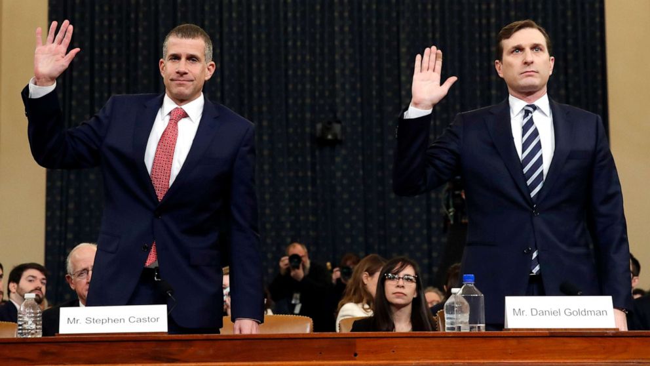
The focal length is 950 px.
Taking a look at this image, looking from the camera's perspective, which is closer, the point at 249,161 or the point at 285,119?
the point at 249,161

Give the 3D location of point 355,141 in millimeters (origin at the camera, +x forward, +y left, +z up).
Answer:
(9922, -317, 433)

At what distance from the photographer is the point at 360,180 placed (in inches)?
388

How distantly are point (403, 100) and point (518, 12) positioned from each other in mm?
1532

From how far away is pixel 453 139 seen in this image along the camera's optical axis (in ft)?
9.41

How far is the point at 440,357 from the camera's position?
2062 millimetres

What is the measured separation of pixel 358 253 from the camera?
32.0 ft

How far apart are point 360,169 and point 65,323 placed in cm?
777

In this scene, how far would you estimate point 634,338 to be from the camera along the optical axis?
209cm

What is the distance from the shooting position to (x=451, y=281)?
5207 mm

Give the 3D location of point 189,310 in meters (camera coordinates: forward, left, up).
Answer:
(2.66, 0.38, -0.36)

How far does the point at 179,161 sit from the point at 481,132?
2.93ft

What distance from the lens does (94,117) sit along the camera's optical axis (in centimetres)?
280

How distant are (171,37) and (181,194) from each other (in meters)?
0.49

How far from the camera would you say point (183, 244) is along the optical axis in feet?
8.82

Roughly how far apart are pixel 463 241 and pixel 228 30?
13.2ft

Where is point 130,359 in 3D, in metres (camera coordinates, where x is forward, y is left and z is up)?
(2.08, 0.42, -0.38)

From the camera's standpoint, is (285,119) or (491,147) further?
(285,119)

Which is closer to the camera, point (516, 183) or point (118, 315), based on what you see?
point (118, 315)

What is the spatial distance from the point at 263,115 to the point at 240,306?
23.8 feet

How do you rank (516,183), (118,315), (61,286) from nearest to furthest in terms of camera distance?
(118,315) < (516,183) < (61,286)

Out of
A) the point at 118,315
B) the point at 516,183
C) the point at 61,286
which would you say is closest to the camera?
the point at 118,315

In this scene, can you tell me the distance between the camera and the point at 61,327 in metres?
2.17
